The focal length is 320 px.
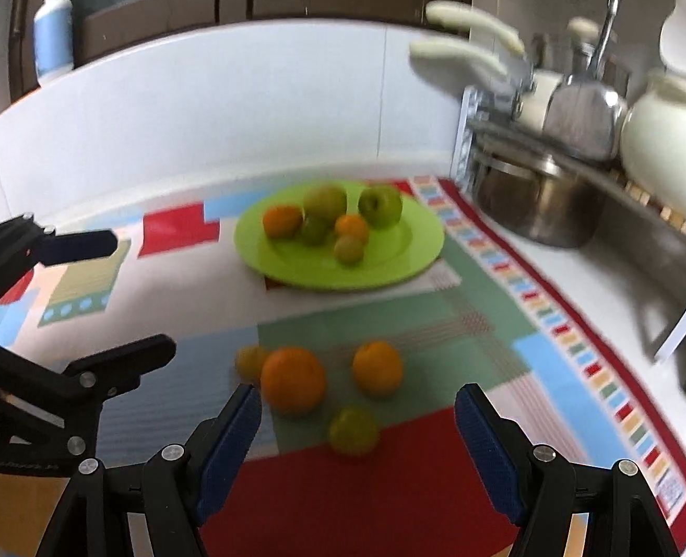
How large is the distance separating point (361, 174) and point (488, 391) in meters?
0.34

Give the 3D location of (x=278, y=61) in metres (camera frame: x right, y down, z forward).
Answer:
(-0.082, -0.269, 0.327)

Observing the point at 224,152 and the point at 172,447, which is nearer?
the point at 172,447

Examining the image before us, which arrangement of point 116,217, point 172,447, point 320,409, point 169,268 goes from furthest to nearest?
point 116,217 > point 169,268 > point 320,409 > point 172,447

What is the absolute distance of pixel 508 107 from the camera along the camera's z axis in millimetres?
401

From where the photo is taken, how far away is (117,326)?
23.7cm

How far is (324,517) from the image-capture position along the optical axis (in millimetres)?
133

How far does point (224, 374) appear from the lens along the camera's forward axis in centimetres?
20.6

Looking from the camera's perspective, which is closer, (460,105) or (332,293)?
(332,293)

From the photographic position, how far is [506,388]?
0.644ft

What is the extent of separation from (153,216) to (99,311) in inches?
6.32

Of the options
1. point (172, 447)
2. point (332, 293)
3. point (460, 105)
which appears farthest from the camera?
point (460, 105)

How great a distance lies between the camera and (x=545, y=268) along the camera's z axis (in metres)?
0.32

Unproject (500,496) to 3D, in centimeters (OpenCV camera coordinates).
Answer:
(4.1, 5.6, 6.2)

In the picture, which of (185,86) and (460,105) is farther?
(460,105)

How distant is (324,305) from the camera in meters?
0.26

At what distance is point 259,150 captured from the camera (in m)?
0.39

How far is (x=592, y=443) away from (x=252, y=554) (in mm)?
227

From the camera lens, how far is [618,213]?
36.6 cm

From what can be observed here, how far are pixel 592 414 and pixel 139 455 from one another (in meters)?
0.32

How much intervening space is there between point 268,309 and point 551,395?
0.23m

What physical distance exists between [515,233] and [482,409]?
0.34m

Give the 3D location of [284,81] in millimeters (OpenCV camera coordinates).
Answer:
(-76, -248, 346)
